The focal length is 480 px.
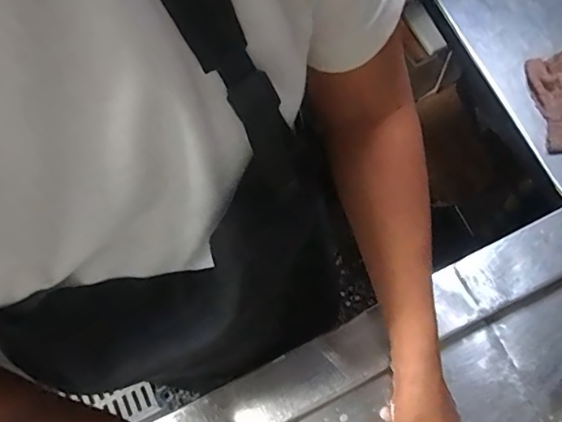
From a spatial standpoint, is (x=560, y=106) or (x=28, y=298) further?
(x=560, y=106)

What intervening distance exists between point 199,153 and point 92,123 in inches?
2.11

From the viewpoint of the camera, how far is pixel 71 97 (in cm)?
21.4

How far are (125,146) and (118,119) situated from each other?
0.014 meters

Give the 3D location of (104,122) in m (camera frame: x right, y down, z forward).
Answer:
(-0.073, -0.035, 0.226)

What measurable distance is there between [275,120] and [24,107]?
0.115 m

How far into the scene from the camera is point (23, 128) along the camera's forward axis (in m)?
0.213

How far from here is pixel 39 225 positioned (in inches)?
9.45

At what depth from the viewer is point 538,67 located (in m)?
0.616

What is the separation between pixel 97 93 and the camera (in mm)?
217

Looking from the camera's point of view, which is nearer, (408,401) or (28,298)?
(28,298)

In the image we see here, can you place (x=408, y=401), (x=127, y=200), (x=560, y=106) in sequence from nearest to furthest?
1. (x=127, y=200)
2. (x=408, y=401)
3. (x=560, y=106)

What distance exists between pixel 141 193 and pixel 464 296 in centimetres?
41.8

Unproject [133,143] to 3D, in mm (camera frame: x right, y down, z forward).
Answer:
(-65, -28, 239)

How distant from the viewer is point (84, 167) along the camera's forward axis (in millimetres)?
235

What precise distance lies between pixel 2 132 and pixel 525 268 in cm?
52.1

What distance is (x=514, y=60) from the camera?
0.639 meters

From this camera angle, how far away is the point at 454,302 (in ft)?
1.796

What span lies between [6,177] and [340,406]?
1.443 ft

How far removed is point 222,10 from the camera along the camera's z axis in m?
0.230

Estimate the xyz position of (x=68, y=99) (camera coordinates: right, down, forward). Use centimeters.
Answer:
(-8.2, -4.2, 21.4)

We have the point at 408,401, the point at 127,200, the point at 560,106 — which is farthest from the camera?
the point at 560,106
